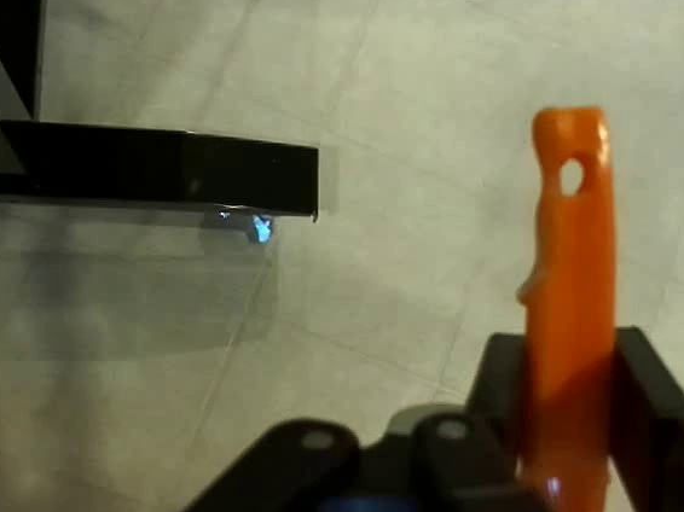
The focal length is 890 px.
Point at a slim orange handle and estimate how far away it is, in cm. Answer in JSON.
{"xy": [572, 284], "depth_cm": 15.8}
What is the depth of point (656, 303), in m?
1.09
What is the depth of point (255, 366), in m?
0.98
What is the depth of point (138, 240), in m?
0.97
